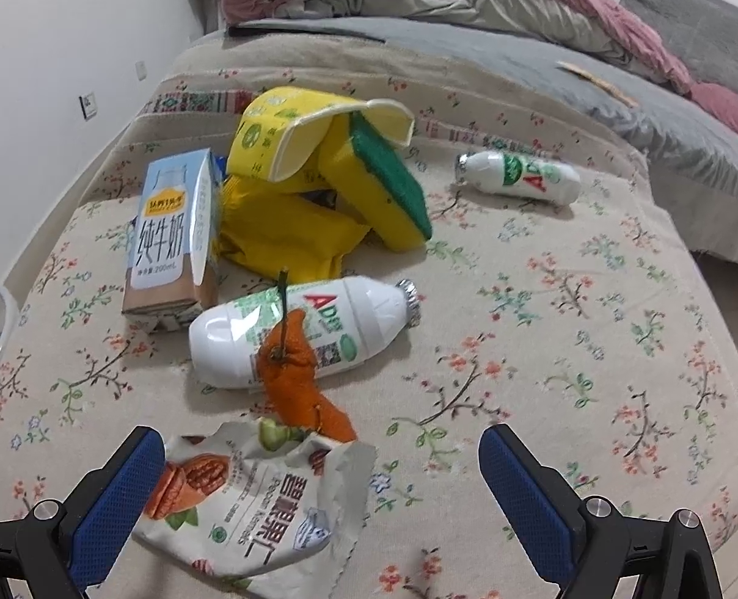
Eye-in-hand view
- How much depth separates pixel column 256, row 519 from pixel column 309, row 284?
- ~0.064 m
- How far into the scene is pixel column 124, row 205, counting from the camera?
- ~0.288 m
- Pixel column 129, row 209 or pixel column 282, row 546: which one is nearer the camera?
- Pixel column 282, row 546
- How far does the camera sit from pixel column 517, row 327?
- ~0.214 m
